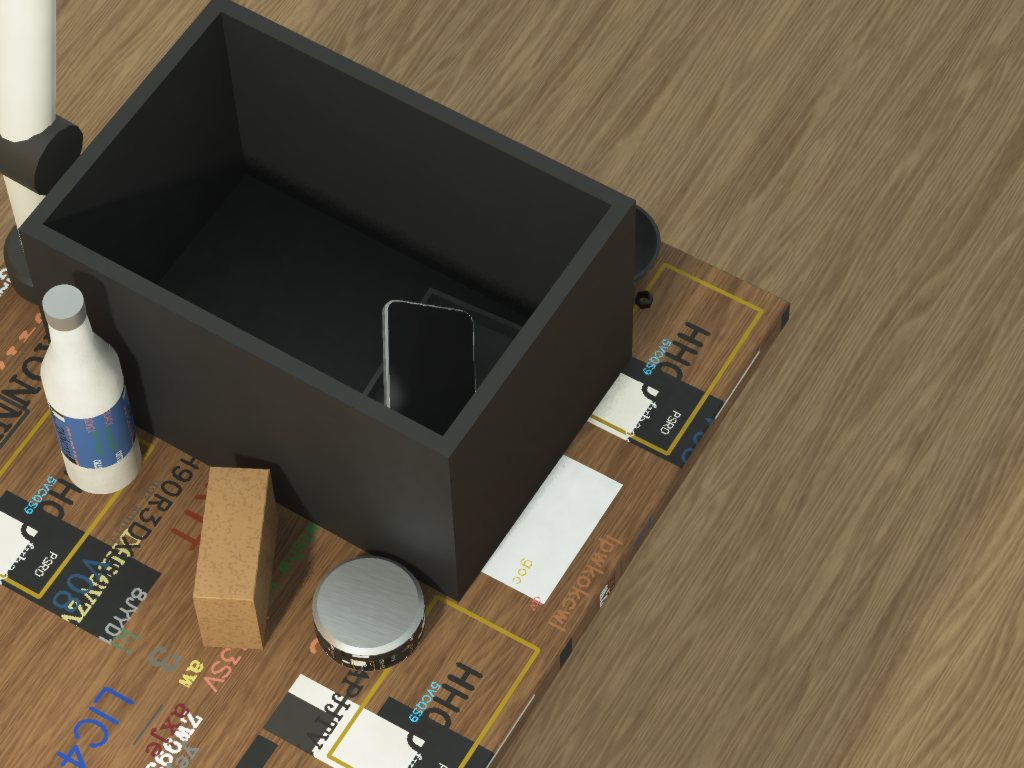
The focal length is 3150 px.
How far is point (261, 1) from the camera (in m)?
3.804
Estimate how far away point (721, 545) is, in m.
3.401
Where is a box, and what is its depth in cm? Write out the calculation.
Pixel: (236, 557)
Edges: (225, 646), (246, 468)
Apparent size = √((246 − 225)² + (646 − 468)²) = 179 px
Actual size ≈ 13.6 cm
Distance = focal length × actual size ÷ apparent size = 3150 × 13.6 ÷ 179 = 239.3 cm
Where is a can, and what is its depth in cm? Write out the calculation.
Pixel: (369, 613)
Edges: (363, 556), (374, 670)
Apparent size = √((374 − 363)² + (670 − 556)²) = 115 px
Actual size ≈ 8.9 cm
Distance = focal length × actual size ÷ apparent size = 3150 × 8.9 ÷ 115 = 243.8 cm
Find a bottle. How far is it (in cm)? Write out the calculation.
Pixel: (87, 398)
Edges: (47, 398), (123, 379)
Apparent size = √((123 − 47)² + (398 − 379)²) = 78 px
Actual size ≈ 5.9 cm
Distance = focal length × actual size ÷ apparent size = 3150 × 5.9 ÷ 78 = 238.3 cm
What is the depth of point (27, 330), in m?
2.559
